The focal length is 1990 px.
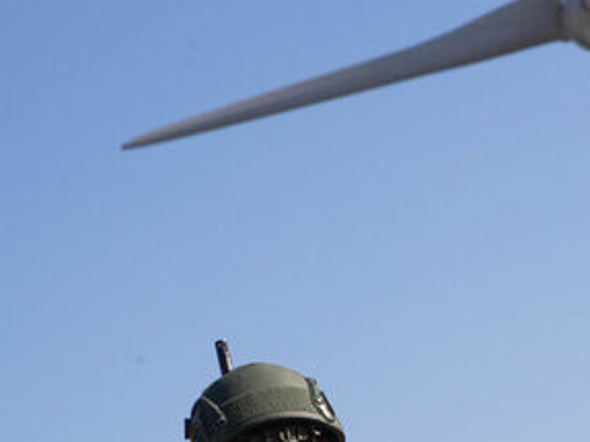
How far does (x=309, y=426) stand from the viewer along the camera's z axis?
10988 millimetres

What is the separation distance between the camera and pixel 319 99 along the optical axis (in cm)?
2670

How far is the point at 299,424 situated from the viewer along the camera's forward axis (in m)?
10.9

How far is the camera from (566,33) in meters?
25.4

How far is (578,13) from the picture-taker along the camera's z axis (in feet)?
82.1

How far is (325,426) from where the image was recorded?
11.0 metres
